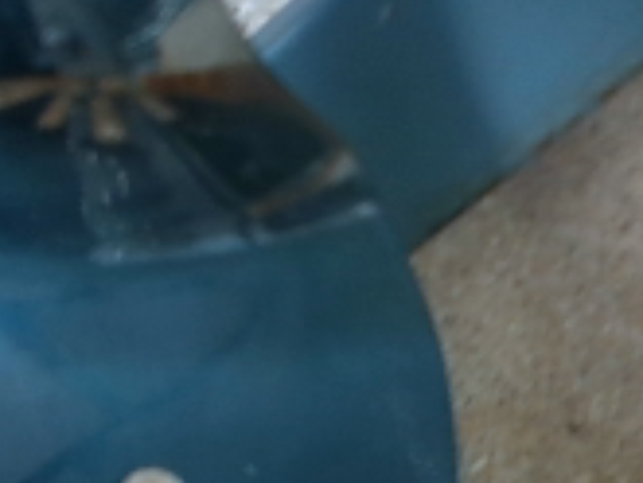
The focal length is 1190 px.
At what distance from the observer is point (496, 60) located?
104mm

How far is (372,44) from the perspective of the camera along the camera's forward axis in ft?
0.34

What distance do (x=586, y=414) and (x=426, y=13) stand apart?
0.09m

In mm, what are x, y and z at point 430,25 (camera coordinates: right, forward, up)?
(9, 104, 19)

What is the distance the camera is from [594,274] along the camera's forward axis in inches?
6.78

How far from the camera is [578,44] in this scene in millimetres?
103

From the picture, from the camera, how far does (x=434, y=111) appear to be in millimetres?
106

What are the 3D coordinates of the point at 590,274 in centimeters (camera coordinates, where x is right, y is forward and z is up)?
(3.9, 17.2, -0.5)

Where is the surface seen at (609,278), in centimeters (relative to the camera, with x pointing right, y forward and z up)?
(4.2, 17.2, -0.5)

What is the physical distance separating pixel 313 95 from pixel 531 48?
0.02 meters

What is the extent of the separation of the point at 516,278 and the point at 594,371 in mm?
18

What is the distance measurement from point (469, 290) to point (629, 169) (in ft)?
0.09

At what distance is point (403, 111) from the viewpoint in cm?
10.6

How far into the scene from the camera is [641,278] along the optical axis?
172 mm

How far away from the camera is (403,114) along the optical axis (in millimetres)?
106

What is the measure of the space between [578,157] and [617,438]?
0.139ft

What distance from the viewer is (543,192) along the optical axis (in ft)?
0.56
